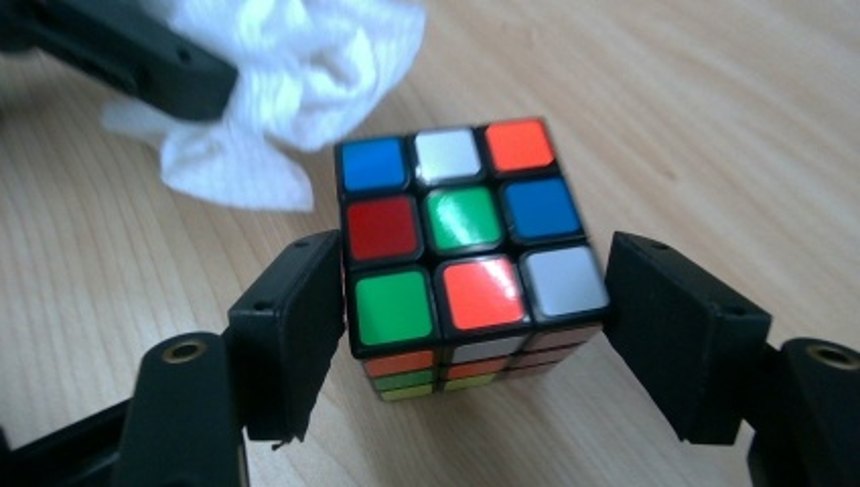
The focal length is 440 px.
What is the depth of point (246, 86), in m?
0.107
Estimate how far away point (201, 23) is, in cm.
10.4
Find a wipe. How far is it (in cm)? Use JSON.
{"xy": [321, 53], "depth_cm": 10.4}
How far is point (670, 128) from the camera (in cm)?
18.8
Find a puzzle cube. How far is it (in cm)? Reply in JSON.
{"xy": [479, 301], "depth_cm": 7.9}
